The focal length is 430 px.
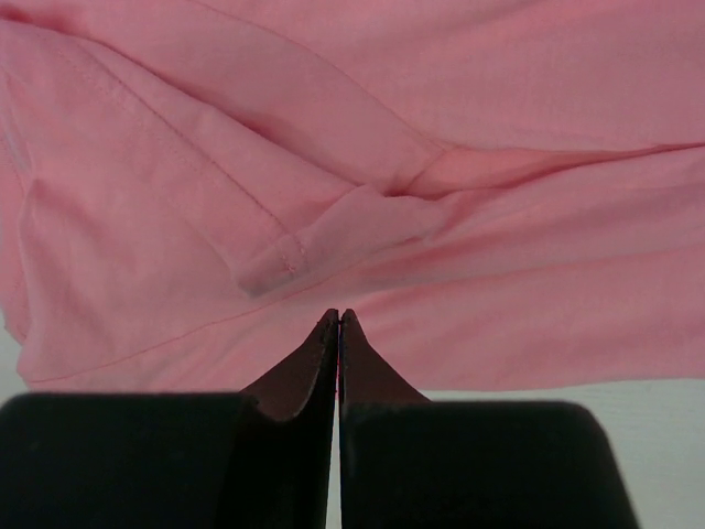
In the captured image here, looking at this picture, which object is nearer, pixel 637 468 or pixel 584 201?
pixel 584 201

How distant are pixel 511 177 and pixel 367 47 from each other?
2.79 inches

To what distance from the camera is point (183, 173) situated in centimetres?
18.0

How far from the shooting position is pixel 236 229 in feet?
0.611

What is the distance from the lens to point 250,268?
0.553ft

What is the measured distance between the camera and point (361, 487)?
3.0 centimetres

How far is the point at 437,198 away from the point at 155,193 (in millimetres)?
121

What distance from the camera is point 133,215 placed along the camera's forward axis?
7.57 inches

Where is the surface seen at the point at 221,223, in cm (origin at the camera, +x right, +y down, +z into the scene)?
(-6.0, -2.0, 18.7)

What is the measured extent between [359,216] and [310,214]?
0.081 ft

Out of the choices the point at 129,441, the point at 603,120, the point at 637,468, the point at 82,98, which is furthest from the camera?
the point at 637,468

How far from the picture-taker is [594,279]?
0.569 feet

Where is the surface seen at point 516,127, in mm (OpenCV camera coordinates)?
(56, -51, 153)

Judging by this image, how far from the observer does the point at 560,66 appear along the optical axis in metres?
0.144

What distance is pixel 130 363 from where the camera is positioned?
21.7 centimetres

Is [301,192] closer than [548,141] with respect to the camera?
No

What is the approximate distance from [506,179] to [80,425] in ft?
0.518

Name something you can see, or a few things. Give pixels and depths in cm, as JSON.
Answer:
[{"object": "doubled-over sleeve", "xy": [277, 259], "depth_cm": 16.7}]
